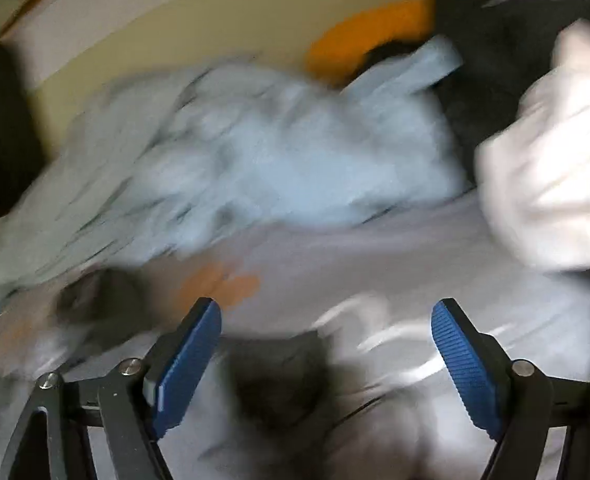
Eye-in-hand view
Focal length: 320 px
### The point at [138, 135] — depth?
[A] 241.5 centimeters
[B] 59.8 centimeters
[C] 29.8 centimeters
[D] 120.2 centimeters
[B]

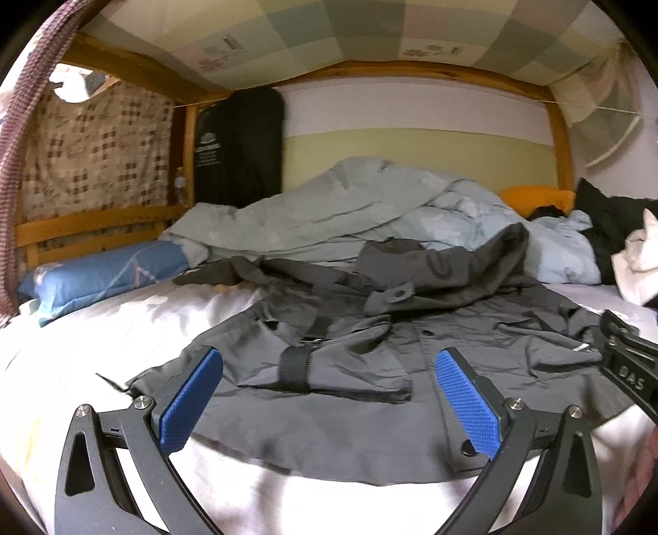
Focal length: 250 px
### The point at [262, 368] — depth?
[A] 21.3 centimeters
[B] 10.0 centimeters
[A]

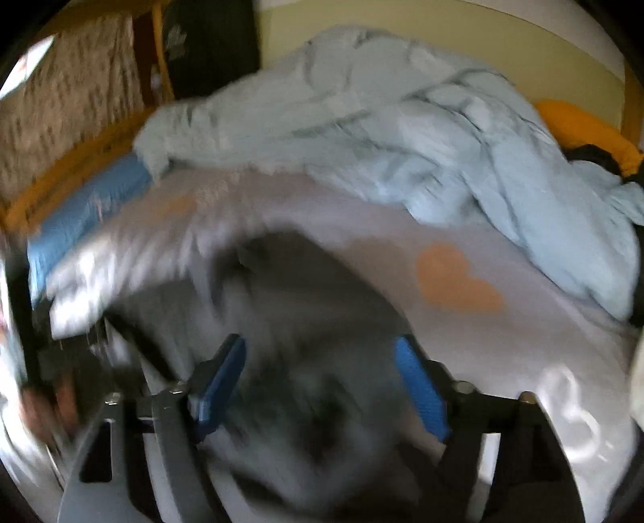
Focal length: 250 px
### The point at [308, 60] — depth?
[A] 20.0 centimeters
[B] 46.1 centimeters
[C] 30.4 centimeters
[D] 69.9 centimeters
[B]

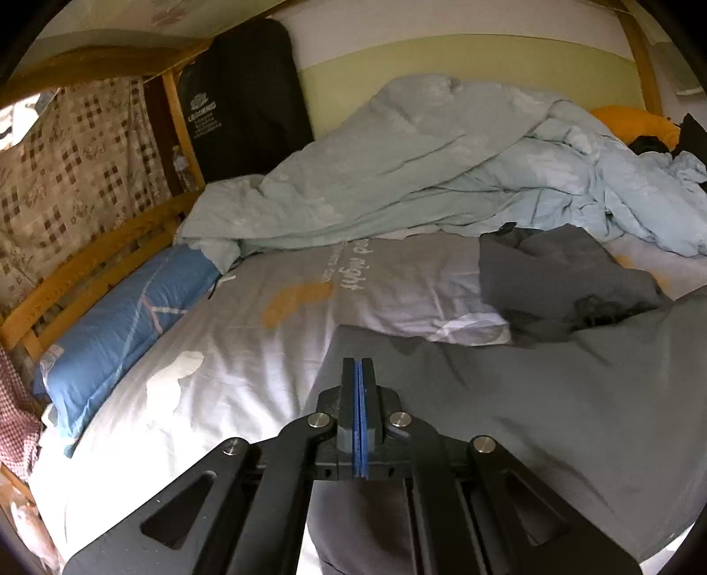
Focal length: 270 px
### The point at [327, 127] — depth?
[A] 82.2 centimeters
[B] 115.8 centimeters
[A]

